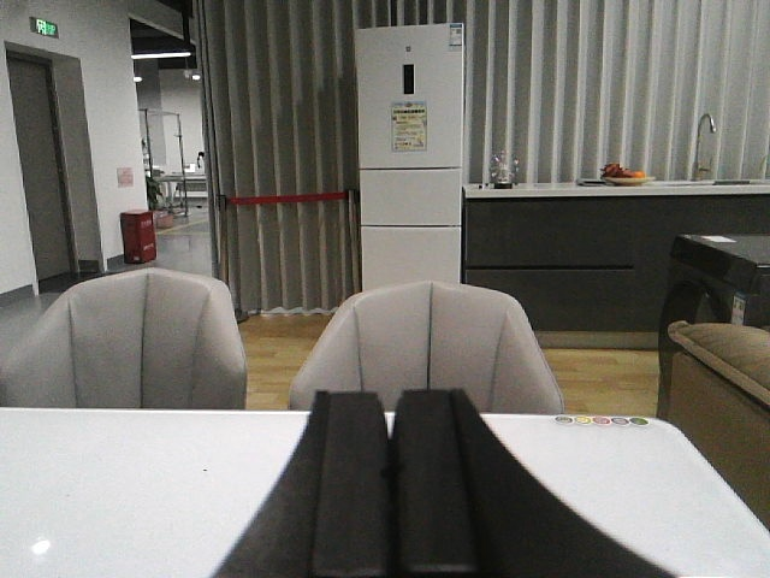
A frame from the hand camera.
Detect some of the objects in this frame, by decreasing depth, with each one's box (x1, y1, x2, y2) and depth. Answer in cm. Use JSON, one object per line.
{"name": "plate of fruit", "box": [602, 163, 654, 185], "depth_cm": 306.7}
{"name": "black washing machine", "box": [657, 235, 770, 418], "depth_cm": 180.3}
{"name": "beige upholstered chair", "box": [0, 269, 247, 409], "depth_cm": 124.9}
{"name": "beige upholstered chair", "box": [290, 282, 563, 414], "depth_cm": 110.3}

